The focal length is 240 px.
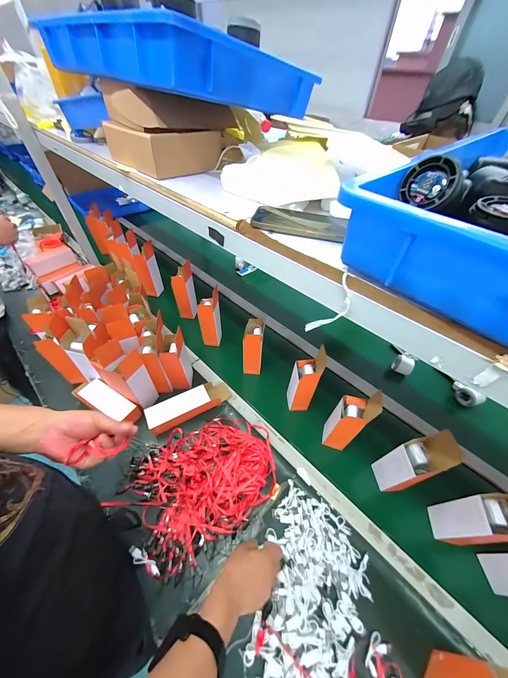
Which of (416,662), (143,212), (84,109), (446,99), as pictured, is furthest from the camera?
(143,212)

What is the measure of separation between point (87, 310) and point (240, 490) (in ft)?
2.16

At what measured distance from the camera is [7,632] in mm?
195

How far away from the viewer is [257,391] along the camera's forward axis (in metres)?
0.91

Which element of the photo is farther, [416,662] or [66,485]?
[416,662]

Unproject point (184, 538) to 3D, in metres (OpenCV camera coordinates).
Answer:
(-0.153, 0.436, 0.526)

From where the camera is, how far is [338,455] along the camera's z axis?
0.73m

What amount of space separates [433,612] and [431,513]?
0.17m

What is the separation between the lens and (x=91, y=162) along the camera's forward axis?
0.63 m

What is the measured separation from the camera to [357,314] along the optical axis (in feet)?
0.95

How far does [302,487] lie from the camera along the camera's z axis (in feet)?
1.97

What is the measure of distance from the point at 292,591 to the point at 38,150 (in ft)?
4.90

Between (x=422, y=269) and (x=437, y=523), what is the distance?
63.2cm

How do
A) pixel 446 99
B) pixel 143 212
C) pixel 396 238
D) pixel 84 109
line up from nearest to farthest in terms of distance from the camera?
1. pixel 396 238
2. pixel 84 109
3. pixel 446 99
4. pixel 143 212

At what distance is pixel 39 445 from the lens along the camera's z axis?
355 mm

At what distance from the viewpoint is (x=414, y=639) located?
0.44 metres

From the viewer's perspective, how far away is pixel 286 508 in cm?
56.2

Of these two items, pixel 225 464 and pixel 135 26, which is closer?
pixel 135 26

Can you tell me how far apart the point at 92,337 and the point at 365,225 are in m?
0.71

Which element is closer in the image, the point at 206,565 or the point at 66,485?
the point at 66,485

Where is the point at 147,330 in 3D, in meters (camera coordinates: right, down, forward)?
(-0.312, -0.024, 0.706)

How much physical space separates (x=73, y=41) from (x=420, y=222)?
0.72m

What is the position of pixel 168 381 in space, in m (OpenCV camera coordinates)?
(-0.257, 0.129, 0.726)
